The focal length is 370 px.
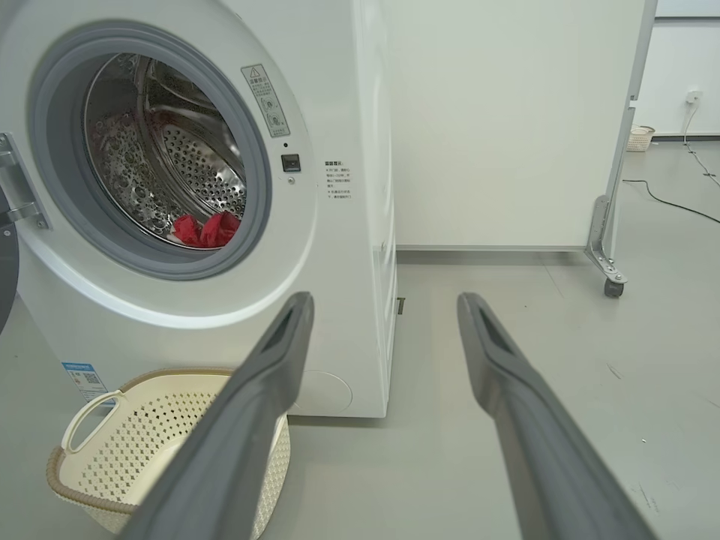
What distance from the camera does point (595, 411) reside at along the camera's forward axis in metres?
0.613

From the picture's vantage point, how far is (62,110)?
48.9 centimetres

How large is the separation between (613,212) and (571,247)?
13.6cm

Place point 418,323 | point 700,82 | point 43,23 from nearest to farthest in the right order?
point 43,23, point 418,323, point 700,82

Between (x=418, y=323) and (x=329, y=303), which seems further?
(x=418, y=323)

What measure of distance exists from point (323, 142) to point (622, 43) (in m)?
0.828

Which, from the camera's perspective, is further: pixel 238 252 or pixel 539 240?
pixel 539 240

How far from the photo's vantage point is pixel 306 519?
0.500 metres

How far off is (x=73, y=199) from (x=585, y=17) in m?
1.065

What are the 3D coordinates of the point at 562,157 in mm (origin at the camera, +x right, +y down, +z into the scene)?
(519, -288, 937)

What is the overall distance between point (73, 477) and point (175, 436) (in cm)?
18.0

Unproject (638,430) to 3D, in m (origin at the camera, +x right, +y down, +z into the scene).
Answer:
(0.467, 0.268, 0.568)

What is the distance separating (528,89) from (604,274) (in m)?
0.556

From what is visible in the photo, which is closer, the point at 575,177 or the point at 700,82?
the point at 575,177

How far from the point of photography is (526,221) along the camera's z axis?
1.020 meters

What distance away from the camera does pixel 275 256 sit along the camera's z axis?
0.520 meters

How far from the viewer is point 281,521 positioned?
19.69 inches

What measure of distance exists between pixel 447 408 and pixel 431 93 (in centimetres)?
74.1

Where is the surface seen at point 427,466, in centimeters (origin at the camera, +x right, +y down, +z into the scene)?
(10.6, 31.4, 55.5)

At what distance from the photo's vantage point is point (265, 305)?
53.9 centimetres

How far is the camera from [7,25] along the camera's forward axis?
41.5cm

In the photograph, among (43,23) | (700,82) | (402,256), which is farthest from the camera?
(700,82)

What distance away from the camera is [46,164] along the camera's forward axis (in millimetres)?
506
